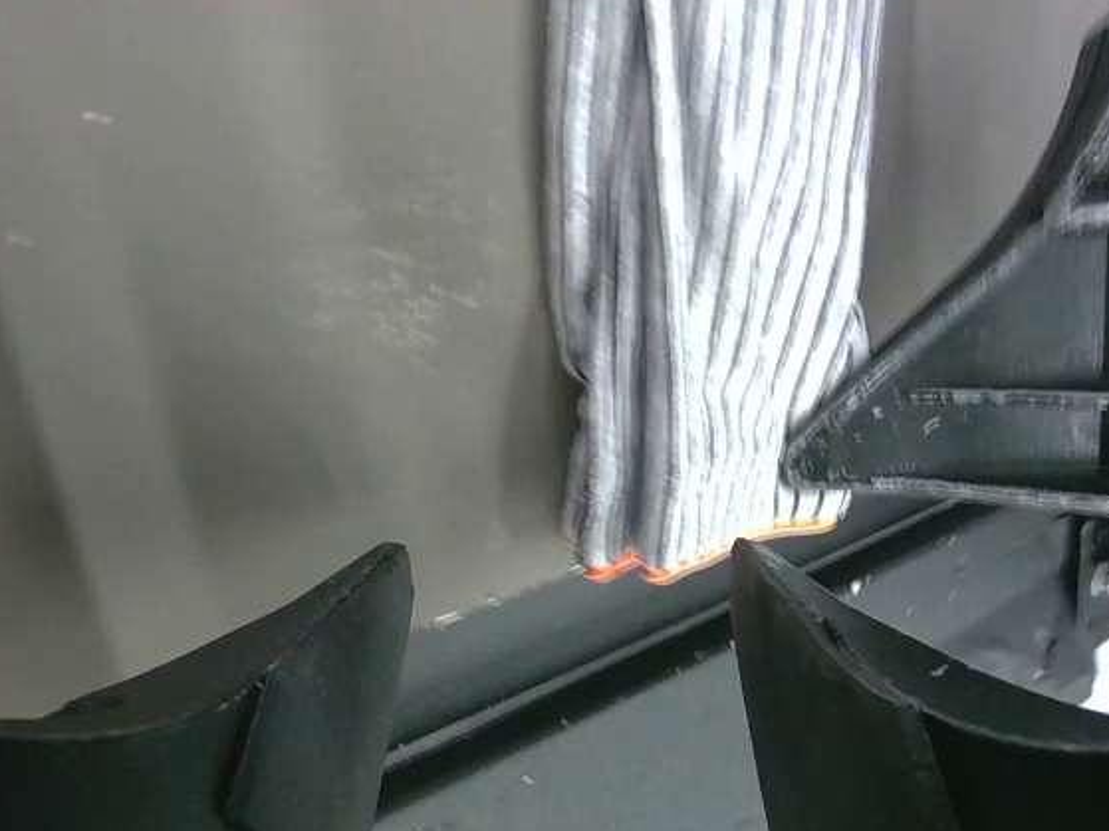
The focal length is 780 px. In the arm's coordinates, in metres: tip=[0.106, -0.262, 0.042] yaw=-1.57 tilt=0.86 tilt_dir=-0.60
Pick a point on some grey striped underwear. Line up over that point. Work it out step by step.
Grey striped underwear: pixel (707, 125)
Going straight down, the gripper lands at: (488, 520)
Gap right in the picture: about 0.037 m
Gap up in the picture: about 0.084 m
Picture right, in the arm's axes = (cos(yaw), sin(yaw)) = (cos(-1.57), sin(-1.57)) = (0.001, -1.000)
Picture up, in the arm's axes = (-sin(yaw), cos(yaw)) = (1.000, 0.001)
Move = gap right * picture right + gap up * picture up = 0.037 * (0.001, -1.000) + 0.084 * (1.000, 0.001) = (0.084, -0.037) m
Target = tip + move = (0.106, -0.262) + (0.084, -0.037) = (0.190, -0.299) m
Distance to move = sqrt(0.084^2 + (-0.037)^2) = 0.092 m
Lined up before moving (within 0.02 m)? 0.092 >= 0.02, so no
